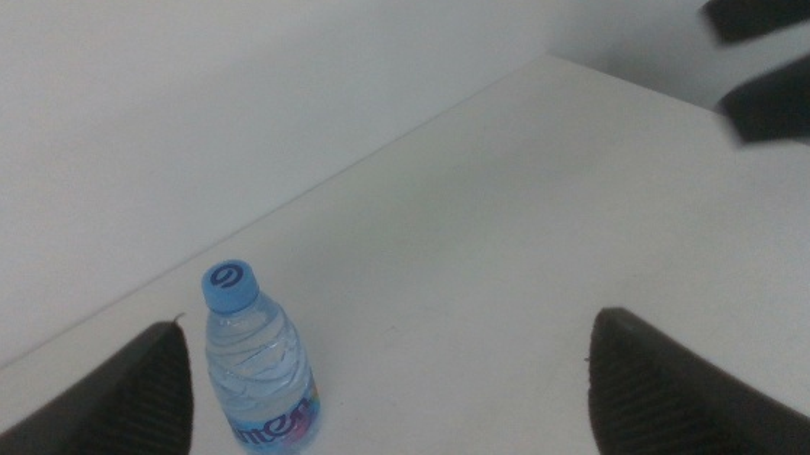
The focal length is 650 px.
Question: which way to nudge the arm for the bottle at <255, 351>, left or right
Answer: Left.

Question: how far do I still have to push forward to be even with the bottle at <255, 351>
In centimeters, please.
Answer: 24.0 cm.

